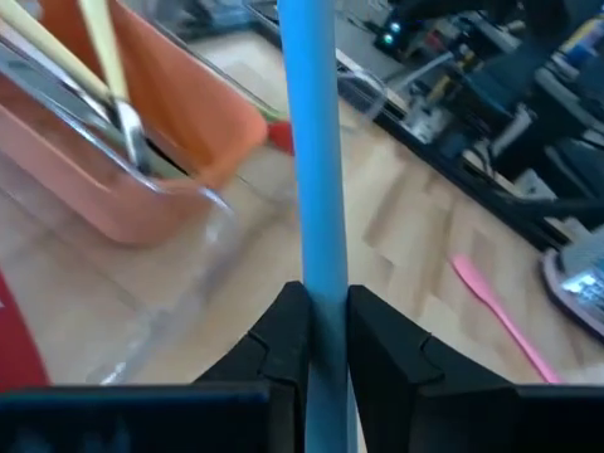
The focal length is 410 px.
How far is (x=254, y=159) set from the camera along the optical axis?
0.426 metres

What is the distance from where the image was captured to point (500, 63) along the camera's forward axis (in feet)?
1.818

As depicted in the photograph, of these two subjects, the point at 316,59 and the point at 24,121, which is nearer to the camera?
the point at 316,59

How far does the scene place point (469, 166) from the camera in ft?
2.125

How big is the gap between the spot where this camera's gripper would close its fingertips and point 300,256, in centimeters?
25.5

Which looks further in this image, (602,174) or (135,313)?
(602,174)

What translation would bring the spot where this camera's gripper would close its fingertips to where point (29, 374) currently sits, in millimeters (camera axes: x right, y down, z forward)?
(-141, 53, 84)

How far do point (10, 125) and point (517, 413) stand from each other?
0.292m

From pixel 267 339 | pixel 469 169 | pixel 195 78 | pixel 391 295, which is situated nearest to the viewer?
pixel 267 339

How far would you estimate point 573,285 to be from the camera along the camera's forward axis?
53.4 centimetres

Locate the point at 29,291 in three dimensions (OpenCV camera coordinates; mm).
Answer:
(-158, 38, 230)

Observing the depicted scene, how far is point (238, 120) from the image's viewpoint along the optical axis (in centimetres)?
33.3

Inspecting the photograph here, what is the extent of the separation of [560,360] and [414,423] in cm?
50.4

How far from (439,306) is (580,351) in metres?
0.225

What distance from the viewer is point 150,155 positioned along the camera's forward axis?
1.028 feet

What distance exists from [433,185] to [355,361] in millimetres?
543

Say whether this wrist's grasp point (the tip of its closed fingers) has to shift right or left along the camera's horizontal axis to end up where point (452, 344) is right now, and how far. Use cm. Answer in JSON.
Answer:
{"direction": "right", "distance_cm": 13.6}

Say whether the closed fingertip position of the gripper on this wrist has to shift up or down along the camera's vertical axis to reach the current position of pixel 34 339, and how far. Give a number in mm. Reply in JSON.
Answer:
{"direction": "down", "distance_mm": 41}

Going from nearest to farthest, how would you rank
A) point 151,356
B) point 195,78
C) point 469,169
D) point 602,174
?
point 151,356 → point 195,78 → point 469,169 → point 602,174

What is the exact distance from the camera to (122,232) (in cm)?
26.7

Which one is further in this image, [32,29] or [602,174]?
[602,174]

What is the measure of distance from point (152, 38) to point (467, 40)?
964mm

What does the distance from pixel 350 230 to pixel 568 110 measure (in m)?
0.670

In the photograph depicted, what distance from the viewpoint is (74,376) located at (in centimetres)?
21.3

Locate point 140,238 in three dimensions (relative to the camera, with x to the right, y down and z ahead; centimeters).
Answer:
(-11.1, 0.8, 27.6)

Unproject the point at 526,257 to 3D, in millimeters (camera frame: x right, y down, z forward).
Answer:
(324, 45, 595)

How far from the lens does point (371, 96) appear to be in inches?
26.07
